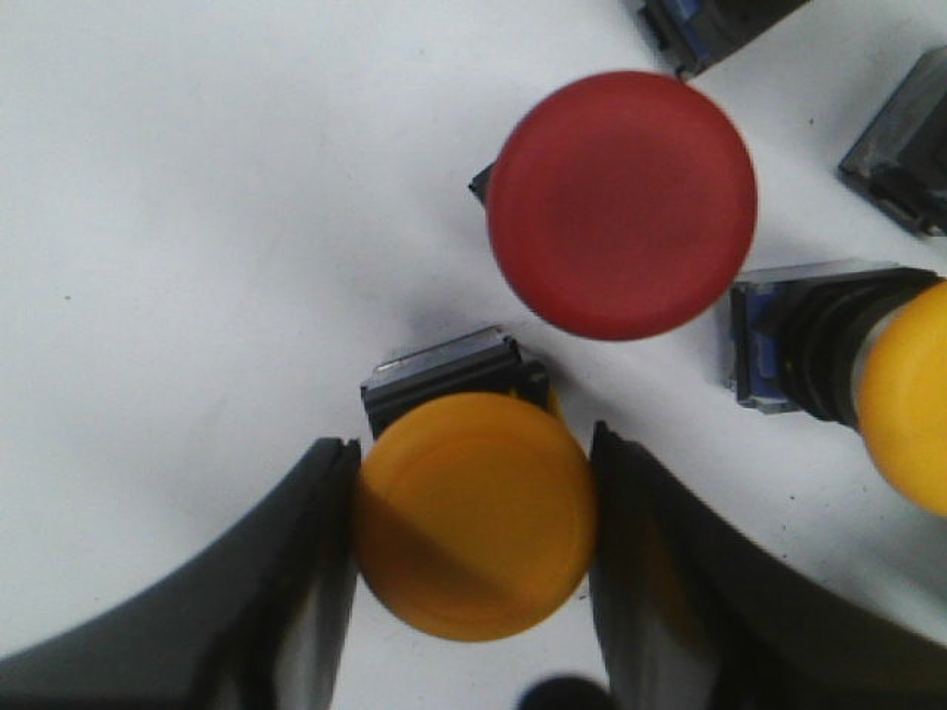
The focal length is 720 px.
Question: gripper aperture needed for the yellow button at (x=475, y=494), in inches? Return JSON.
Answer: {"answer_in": 1.4}

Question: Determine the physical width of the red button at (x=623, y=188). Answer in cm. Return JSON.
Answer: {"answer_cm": 3.8}

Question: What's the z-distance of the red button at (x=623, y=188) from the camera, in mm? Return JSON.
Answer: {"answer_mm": 101}

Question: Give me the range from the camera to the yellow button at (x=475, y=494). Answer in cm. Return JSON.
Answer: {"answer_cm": 10.8}

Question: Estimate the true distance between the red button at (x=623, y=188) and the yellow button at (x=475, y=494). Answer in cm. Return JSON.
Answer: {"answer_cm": 4.9}

